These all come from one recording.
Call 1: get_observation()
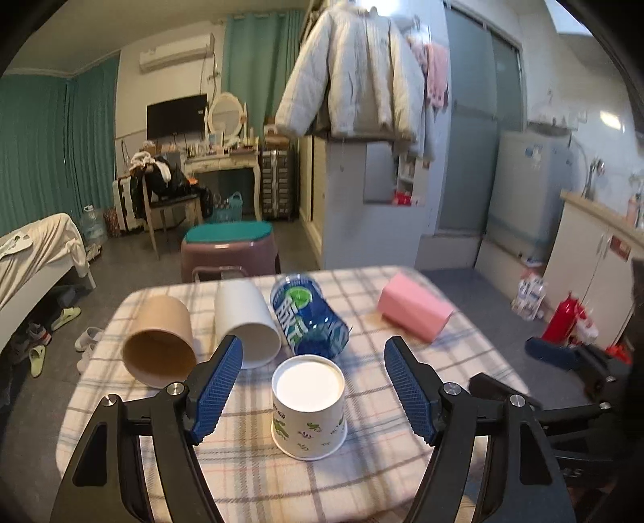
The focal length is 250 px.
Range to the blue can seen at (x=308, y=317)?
approx. 26.0 centimetres

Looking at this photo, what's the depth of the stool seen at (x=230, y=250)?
approx. 72.0 centimetres

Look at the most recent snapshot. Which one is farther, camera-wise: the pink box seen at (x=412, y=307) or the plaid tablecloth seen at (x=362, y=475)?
the pink box

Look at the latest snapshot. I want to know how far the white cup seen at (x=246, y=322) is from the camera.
approx. 24.2 centimetres

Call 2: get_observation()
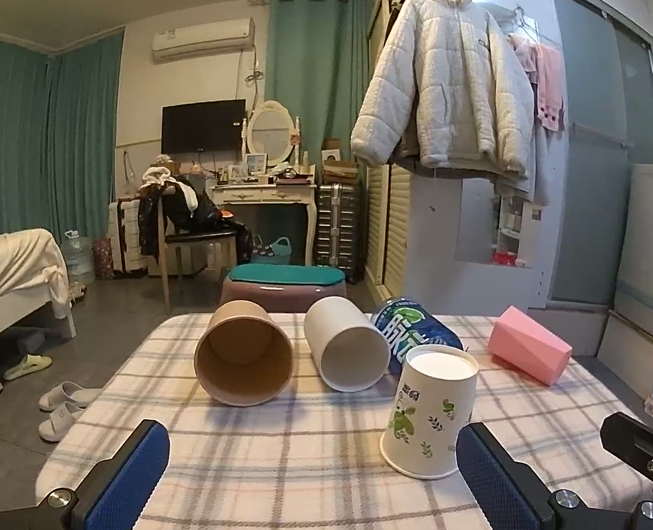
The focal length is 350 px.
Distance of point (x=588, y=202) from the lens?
approx. 133.7 centimetres

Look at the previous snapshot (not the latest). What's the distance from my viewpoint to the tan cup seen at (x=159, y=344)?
approx. 27.0 centimetres

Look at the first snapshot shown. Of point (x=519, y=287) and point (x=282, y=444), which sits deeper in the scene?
point (x=519, y=287)

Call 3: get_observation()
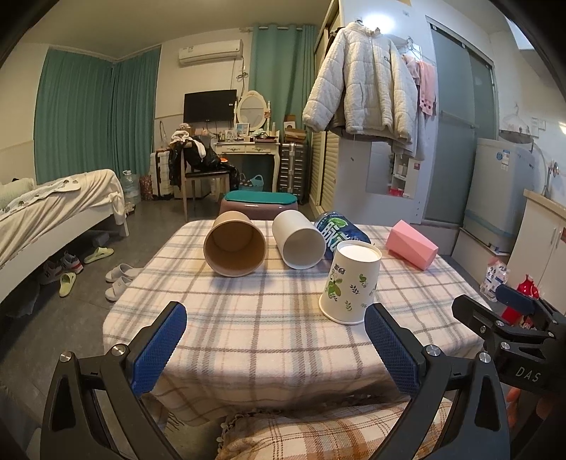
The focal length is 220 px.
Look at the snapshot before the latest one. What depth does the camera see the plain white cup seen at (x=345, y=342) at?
approx. 31.8 centimetres

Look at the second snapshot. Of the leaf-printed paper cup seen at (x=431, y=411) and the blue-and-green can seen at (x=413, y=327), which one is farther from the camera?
the blue-and-green can

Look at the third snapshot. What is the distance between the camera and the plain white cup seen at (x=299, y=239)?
approx. 32.2 centimetres

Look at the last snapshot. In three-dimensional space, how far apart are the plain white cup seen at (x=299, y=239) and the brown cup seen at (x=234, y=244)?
approx. 11.1 centimetres

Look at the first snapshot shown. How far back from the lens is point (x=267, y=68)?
approx. 189.8 centimetres

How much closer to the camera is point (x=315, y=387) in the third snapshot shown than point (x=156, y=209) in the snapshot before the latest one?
155.2 centimetres

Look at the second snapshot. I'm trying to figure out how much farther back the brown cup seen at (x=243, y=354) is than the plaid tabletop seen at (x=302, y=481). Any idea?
approx. 14.1 centimetres

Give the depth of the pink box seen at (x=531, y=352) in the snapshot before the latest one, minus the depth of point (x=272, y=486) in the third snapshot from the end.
19.3 centimetres

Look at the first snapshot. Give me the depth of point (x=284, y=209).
approx. 234.2 centimetres

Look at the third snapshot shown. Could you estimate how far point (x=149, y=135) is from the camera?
approx. 259.0 centimetres

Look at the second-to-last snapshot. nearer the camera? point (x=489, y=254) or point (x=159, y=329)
point (x=159, y=329)

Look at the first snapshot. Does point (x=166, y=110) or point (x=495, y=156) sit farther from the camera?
point (x=166, y=110)

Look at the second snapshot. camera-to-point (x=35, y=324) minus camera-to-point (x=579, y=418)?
approx. 113.7 centimetres

